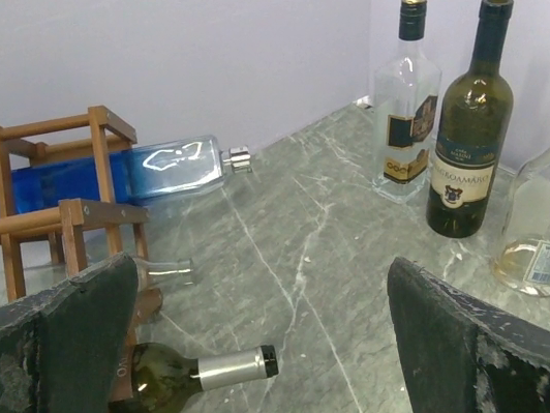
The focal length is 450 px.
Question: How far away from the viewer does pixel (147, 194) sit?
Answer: 51.8 cm

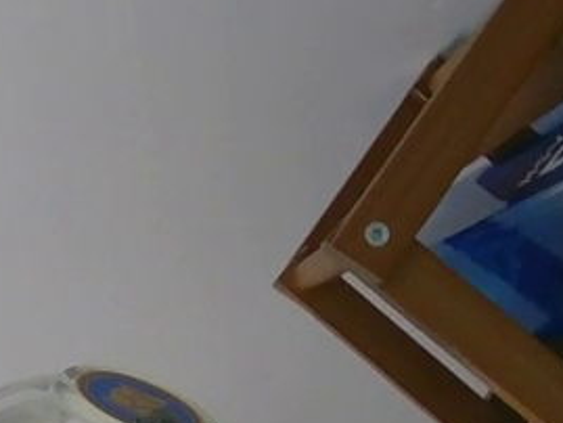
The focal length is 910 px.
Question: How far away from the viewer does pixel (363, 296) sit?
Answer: 38.9 cm

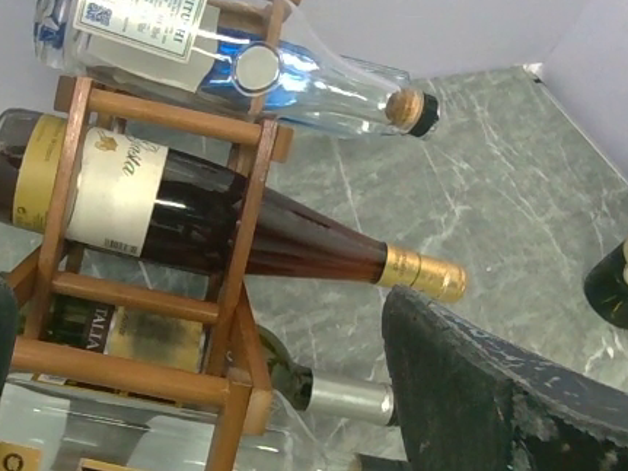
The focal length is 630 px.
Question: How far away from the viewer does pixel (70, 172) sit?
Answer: 32.7 cm

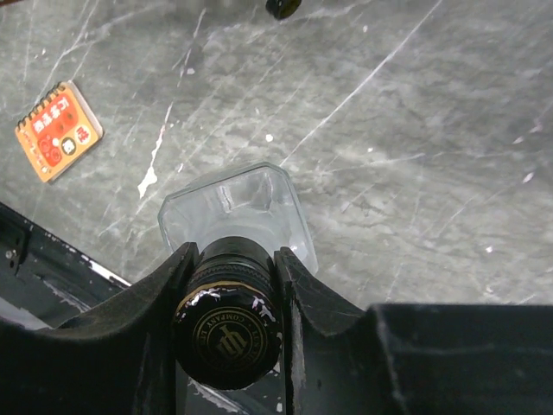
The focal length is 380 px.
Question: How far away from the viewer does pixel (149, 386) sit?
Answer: 7.7 cm

